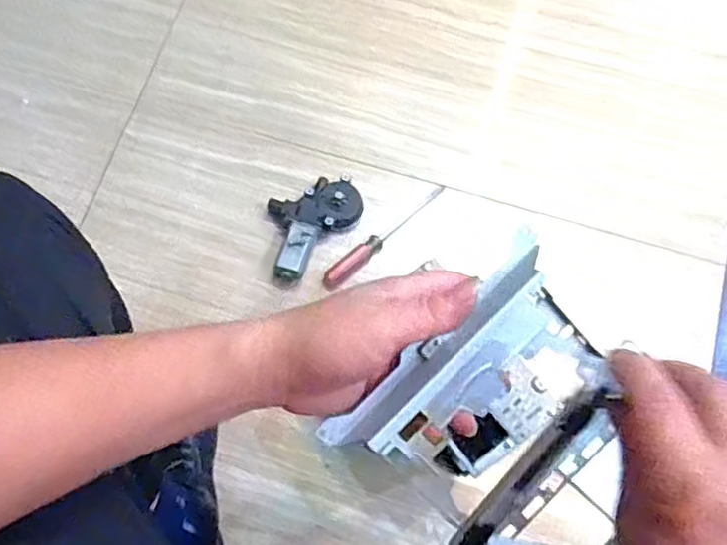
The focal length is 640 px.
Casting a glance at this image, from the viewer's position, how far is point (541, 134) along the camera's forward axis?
88.3 cm

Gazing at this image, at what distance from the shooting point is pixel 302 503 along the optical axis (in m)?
0.72

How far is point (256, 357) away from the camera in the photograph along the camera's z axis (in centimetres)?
33.4

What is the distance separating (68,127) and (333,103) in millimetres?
376

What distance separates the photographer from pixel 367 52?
3.005 feet

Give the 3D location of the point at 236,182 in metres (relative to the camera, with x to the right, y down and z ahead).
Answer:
(-0.172, -0.122, 0.853)

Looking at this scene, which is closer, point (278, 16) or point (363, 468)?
point (363, 468)

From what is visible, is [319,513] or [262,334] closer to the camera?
[262,334]

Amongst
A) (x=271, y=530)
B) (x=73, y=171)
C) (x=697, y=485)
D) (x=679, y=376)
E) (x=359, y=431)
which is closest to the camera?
(x=697, y=485)

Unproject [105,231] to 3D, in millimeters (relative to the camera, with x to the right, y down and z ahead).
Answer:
(-339, -54, 819)

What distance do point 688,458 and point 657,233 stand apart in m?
0.65

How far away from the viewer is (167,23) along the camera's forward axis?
934 millimetres

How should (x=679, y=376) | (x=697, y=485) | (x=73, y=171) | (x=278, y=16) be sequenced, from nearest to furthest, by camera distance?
1. (x=697, y=485)
2. (x=679, y=376)
3. (x=73, y=171)
4. (x=278, y=16)

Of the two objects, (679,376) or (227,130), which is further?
(227,130)

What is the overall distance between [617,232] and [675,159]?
135mm

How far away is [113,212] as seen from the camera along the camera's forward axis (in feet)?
2.72

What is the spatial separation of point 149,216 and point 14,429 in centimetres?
57.3

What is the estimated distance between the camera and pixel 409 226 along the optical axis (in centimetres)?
83.5

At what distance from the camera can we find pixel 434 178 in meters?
0.88

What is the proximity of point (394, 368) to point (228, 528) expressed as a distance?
1.409 ft

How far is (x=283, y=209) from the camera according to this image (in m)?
0.82

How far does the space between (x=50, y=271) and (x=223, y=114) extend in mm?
534

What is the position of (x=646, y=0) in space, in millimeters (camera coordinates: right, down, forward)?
(414, -399, 967)
